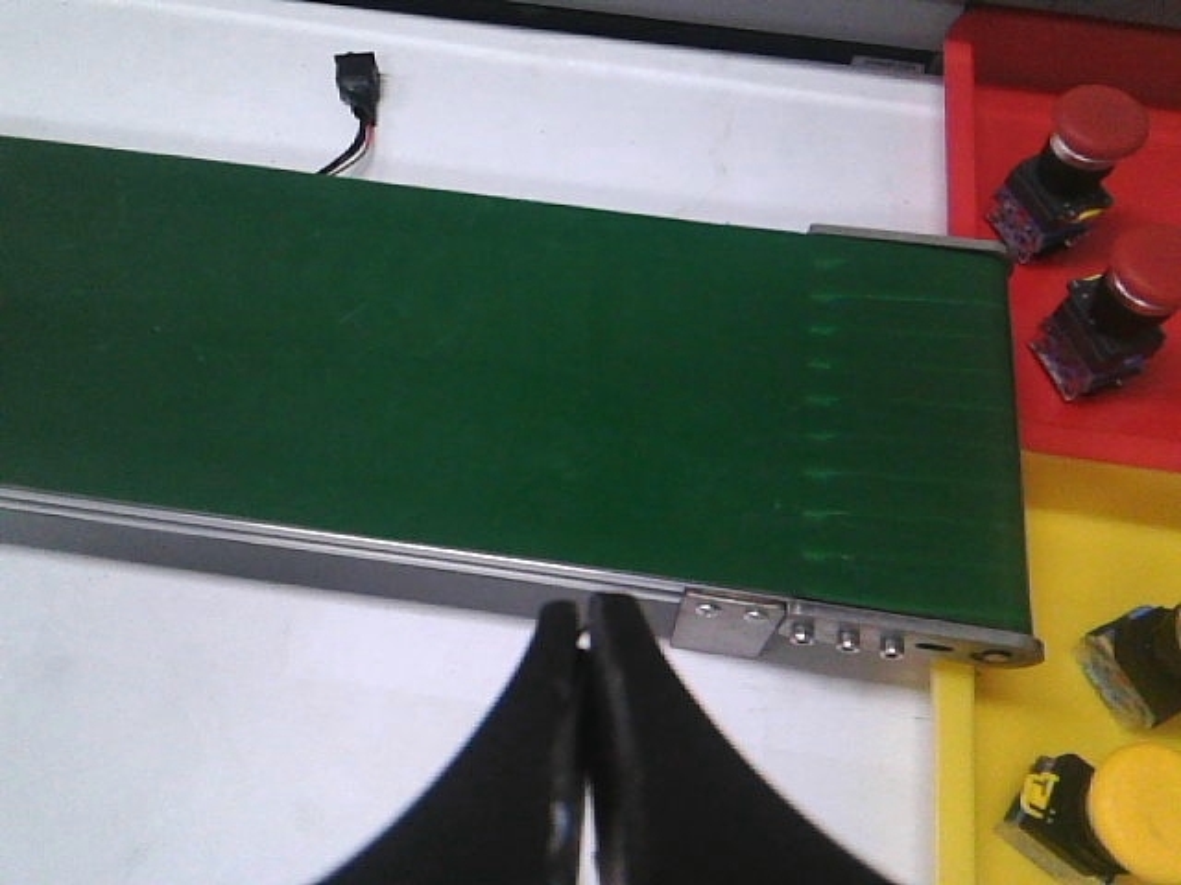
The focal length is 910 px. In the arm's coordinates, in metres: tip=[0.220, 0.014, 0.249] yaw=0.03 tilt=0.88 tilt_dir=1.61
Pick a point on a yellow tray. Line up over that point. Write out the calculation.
Yellow tray: pixel (1071, 555)
Spot straight below the gripper: (617, 821)
Offset right in the picture ≈ 0.184 m
Offset up in the picture ≈ 0.102 m
Picture right, in the arm's axes = (cos(yaw), sin(yaw)) = (cos(0.03), sin(0.03)) = (1.000, 0.030)
Picture up, in the arm's axes = (-sin(yaw), cos(yaw)) = (-0.030, 1.000)
Move = offset right × picture right + offset up × picture up = 0.184 × (1.000, 0.030) + 0.102 × (-0.030, 1.000) = (0.181, 0.108) m
Target = tip + move = (0.220, 0.014) + (0.181, 0.108) = (0.401, 0.122) m
Length of the move = √(0.181² + 0.108²) = 0.211 m
Lined up to begin with (within 0.02 m)? 0.211 ≥ 0.02, so no
